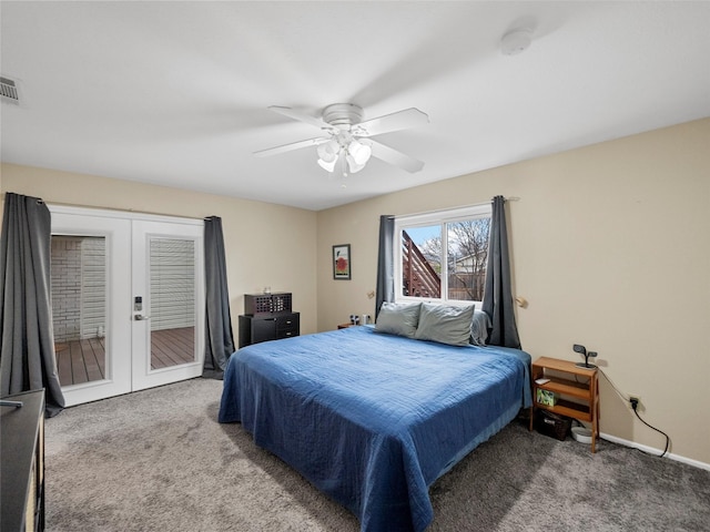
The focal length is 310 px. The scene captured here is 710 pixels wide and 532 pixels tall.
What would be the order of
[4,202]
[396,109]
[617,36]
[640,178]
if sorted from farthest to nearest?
[4,202] → [640,178] → [396,109] → [617,36]

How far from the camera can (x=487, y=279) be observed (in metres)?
3.26

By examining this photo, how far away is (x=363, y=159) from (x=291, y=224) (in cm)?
333

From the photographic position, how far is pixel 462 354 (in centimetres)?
273

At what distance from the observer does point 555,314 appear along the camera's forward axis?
9.47ft

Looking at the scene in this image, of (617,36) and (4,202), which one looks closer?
(617,36)

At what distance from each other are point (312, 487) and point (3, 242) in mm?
3501

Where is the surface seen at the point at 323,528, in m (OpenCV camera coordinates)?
(-0.17, 1.43, 1.70)

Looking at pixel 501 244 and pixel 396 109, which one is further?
pixel 501 244

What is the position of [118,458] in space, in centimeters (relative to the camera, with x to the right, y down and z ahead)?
(-177, 144, 234)

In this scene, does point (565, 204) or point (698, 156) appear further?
point (565, 204)

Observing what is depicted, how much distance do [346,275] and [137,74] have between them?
365 cm

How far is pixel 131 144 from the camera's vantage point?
2613mm

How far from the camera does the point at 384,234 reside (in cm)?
425

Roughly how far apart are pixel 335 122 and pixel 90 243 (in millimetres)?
3177

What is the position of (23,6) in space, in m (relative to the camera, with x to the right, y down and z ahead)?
(-1.30, -1.02, 1.23)

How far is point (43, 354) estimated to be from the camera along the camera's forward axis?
3.03 meters

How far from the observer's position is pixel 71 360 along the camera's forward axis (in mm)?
3387

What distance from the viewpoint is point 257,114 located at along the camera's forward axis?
2111mm

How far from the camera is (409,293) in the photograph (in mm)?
4270

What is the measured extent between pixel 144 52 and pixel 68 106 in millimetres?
949

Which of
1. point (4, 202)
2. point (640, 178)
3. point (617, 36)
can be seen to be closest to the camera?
point (617, 36)

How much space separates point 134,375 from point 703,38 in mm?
5252
